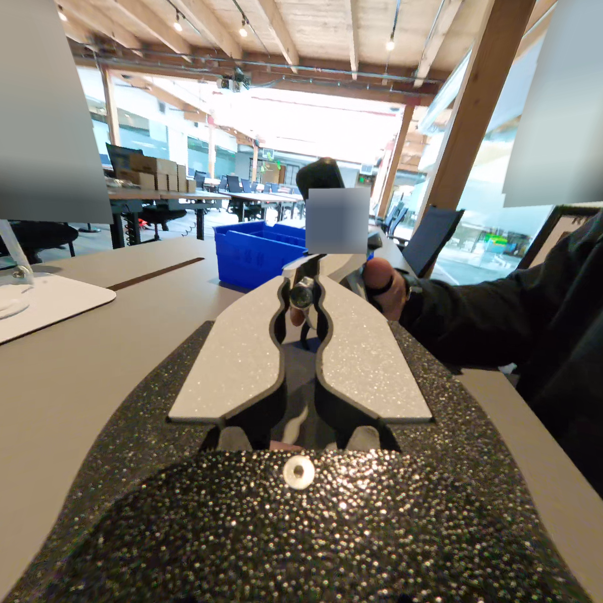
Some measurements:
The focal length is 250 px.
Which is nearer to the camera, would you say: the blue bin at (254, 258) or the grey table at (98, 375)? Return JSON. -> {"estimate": "grey table"}
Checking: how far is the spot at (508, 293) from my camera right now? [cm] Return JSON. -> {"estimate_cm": 35}
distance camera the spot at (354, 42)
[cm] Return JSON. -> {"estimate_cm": 400}
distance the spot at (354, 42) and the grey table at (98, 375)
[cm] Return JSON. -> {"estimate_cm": 570}
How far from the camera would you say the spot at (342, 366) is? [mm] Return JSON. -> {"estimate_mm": 78}
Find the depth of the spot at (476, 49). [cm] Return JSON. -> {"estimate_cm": 132}
